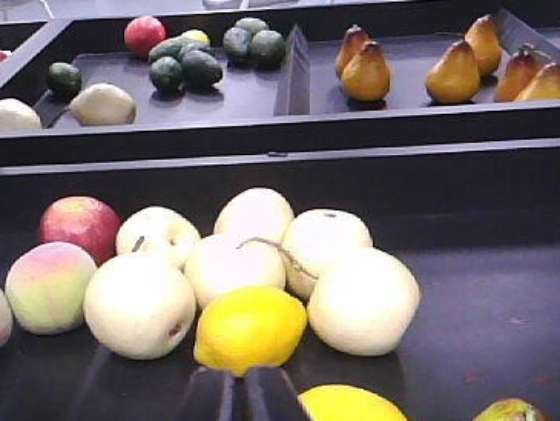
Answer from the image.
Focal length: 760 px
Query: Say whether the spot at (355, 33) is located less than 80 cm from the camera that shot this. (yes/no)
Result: No.
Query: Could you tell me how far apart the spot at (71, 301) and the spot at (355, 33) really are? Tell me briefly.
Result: My estimate is 75.8 cm.
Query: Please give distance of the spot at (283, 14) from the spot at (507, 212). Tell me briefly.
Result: I'd say 85.8 cm.
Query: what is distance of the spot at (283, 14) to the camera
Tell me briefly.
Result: The camera is 153.7 cm from the spot at (283, 14).
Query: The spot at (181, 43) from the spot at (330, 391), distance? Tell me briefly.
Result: Best guess: 103.8 cm.
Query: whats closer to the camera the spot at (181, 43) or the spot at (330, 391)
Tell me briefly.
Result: The spot at (330, 391), I think.
